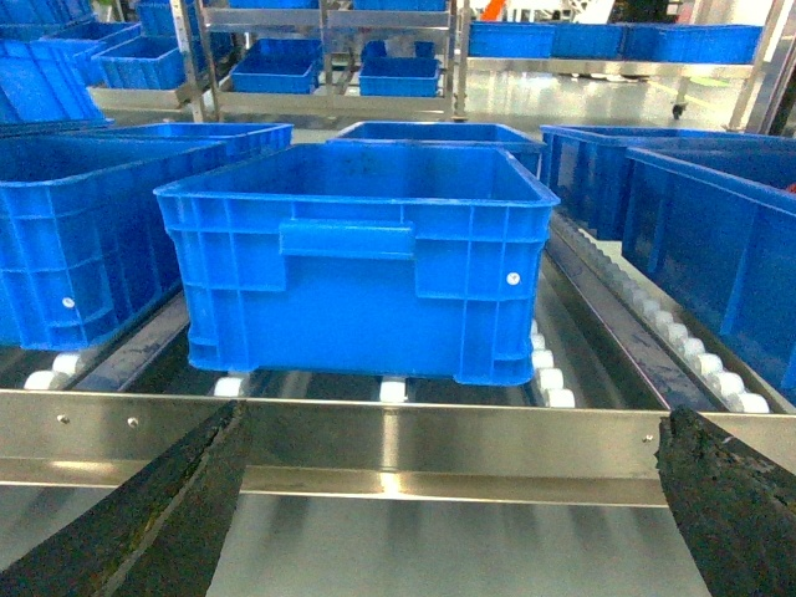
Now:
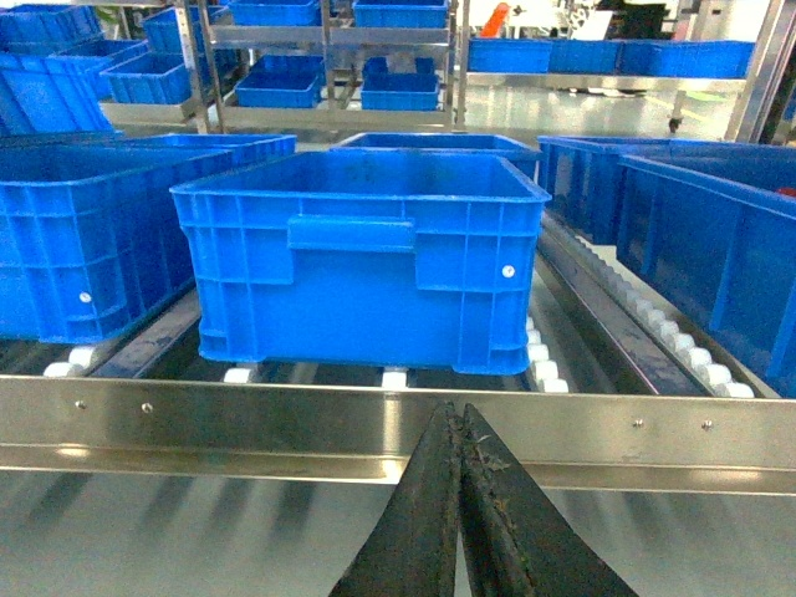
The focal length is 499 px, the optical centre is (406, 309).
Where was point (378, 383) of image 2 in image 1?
[376, 395]
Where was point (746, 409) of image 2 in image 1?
[759, 425]
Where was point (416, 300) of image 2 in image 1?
[415, 308]
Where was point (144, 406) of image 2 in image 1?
[130, 420]
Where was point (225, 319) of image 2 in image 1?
[215, 327]
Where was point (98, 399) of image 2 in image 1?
[81, 413]
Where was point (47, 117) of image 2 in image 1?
[34, 105]
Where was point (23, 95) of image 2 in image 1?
[8, 82]
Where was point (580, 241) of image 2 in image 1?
[583, 236]
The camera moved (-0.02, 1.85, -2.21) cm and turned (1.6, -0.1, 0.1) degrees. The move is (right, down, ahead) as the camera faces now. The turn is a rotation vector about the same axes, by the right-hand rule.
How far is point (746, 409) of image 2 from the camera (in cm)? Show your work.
Same point in image 1: (759, 425)
Lens distortion: small
With the camera's turn undone = (759, 425) rotated by (-1.6, 0.1, -0.1) degrees = (763, 439)
Parallax in y = 439 − 409 = 30 px
Pixels from centre = 439 − 309 = 130 px
Depth = (focal length × move down − pixels from centre × move ahead) ÷ parallax = (499 × 1.85 − 130 × (-2.21)) ÷ 30 = (923.15 − (-287.3)) ÷ 30 = 1210.45 ÷ 30 = 40.3 cm
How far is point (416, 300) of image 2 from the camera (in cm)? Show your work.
Same point in image 1: (415, 308)
Lens distortion: small
With the camera's turn undone = (415, 308) rotated by (-1.6, 0.1, -0.1) degrees = (416, 322)
Parallax in y = 322 − 300 = 22 px
Pixels from centre = 322 − 309 = 13 px
Depth = (focal length × move down − pixels from centre × move ahead) ÷ parallax = (499 × 1.85 − 13 × (-2.21)) ÷ 22 = (923.15 − (-28.73)) ÷ 22 = 951.88 ÷ 22 = 43.3 cm
